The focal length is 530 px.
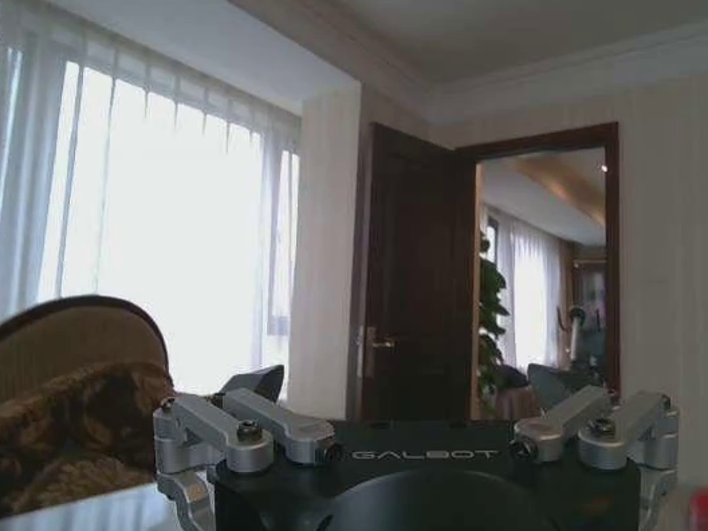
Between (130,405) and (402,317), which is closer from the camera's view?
(130,405)

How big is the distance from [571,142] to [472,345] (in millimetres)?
1228

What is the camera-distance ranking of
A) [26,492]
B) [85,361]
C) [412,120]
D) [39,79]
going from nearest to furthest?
1. [26,492]
2. [85,361]
3. [39,79]
4. [412,120]

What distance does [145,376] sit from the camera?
1777 mm

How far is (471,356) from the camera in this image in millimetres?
2986

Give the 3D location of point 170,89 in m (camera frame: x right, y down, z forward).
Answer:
(-0.978, -0.948, 2.864)

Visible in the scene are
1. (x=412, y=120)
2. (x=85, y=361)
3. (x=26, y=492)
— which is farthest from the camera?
(x=412, y=120)

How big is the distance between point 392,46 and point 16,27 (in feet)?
5.608

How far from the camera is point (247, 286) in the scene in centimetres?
322.5

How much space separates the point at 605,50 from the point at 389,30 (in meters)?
1.092

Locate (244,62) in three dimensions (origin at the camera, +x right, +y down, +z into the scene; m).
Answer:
(-0.527, -0.988, 2.573)

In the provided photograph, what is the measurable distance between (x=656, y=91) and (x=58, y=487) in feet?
9.261

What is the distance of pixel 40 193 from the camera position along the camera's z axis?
236.2cm

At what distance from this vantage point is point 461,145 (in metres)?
3.065

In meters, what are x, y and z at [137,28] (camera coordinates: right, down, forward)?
(-0.961, -1.055, 2.371)

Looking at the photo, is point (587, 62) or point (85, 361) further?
point (587, 62)

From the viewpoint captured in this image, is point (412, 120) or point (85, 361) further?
point (412, 120)

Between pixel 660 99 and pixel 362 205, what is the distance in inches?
59.58

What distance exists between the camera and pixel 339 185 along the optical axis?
2691 mm

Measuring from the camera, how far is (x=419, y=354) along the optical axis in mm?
2718

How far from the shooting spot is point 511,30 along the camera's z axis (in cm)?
247.3

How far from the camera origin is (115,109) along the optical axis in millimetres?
2633

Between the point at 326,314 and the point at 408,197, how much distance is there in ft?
2.370
